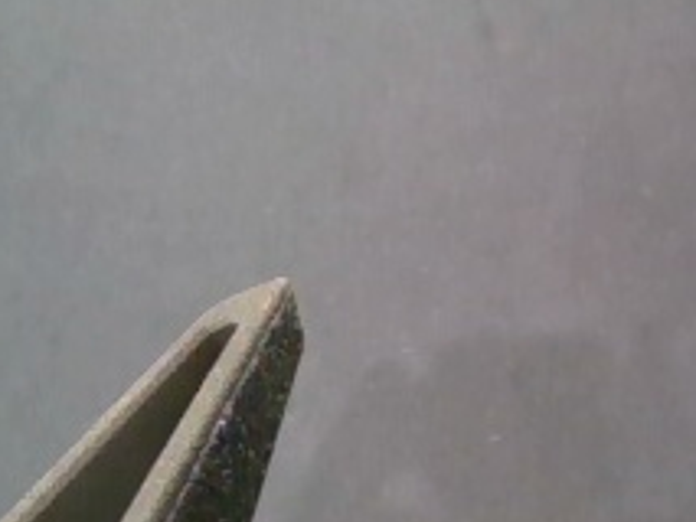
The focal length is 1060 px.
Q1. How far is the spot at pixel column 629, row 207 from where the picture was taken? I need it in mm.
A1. 286 mm.

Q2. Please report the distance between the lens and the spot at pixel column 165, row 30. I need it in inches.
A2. 13.5 in.

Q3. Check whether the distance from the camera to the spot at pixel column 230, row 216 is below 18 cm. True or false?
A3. False.

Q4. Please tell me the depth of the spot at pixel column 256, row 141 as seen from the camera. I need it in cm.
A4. 31.7 cm.

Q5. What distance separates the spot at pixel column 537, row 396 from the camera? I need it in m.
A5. 0.263 m.

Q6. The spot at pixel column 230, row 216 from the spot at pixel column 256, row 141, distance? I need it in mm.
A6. 25 mm.

